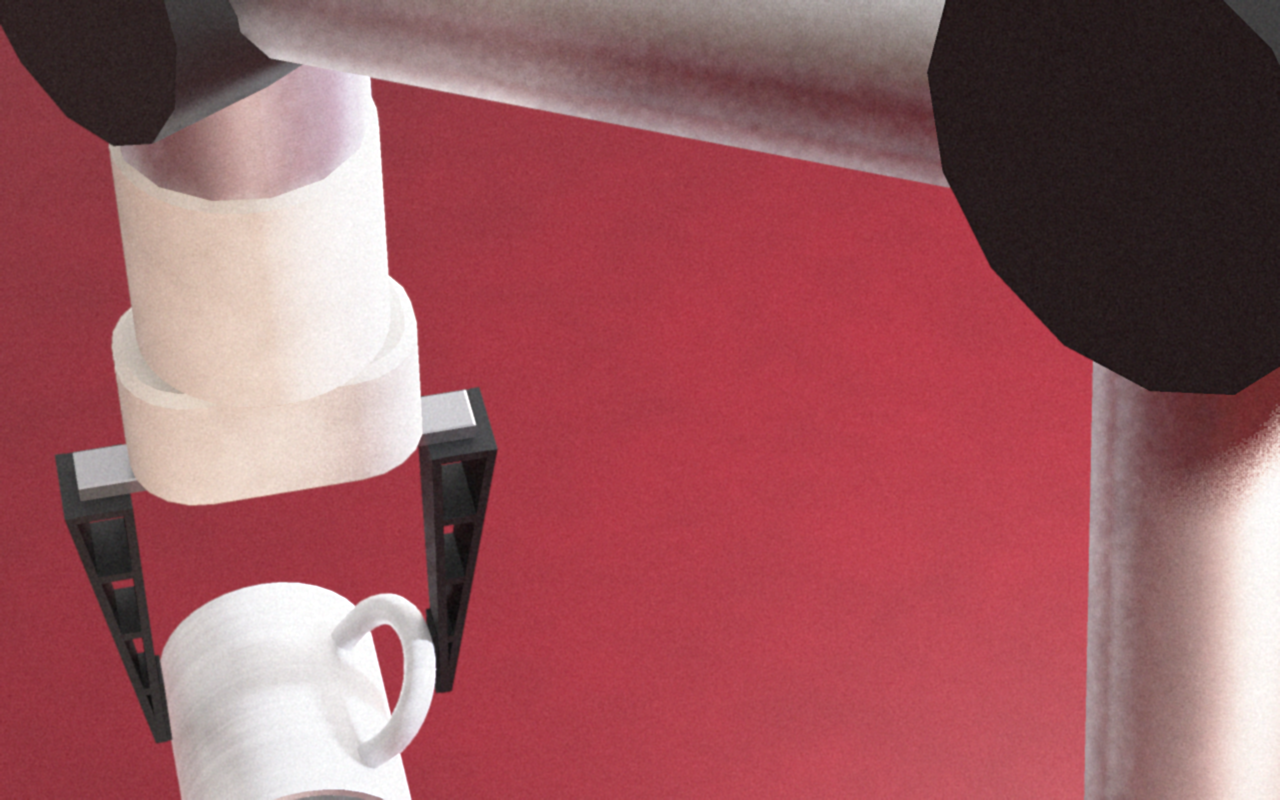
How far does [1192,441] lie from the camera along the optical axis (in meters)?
0.60

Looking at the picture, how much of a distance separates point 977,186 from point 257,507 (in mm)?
1123

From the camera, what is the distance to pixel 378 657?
1.58 m

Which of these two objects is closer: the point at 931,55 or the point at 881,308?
the point at 931,55

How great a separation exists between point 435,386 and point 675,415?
13.9cm

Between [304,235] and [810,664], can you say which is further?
[810,664]

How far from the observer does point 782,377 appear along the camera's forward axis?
175.1 cm

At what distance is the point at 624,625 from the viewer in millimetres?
1588

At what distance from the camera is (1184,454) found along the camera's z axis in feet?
1.98

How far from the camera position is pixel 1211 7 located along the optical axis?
52.6 cm

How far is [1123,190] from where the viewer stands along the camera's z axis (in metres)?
0.56

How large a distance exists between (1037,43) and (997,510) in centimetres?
110.3

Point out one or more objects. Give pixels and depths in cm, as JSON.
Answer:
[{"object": "mug", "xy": [293, 696], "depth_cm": 102.5}]

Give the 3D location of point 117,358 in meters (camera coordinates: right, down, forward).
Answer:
(-0.153, -0.012, 0.913)

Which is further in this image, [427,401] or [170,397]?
[427,401]

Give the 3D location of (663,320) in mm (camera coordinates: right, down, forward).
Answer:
(14, -46, 1799)

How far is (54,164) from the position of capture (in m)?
1.96

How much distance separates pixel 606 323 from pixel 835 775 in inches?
15.53
